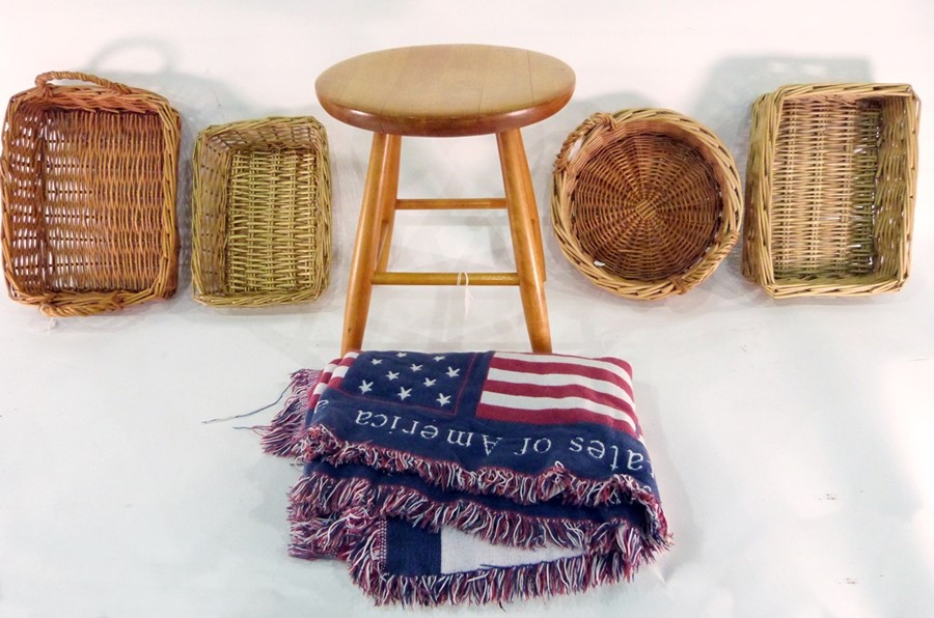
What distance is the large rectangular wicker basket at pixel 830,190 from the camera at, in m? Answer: Around 1.58 m.
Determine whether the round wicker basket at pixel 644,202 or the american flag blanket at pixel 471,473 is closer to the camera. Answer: the american flag blanket
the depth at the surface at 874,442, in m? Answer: Roughly 1.30 m.
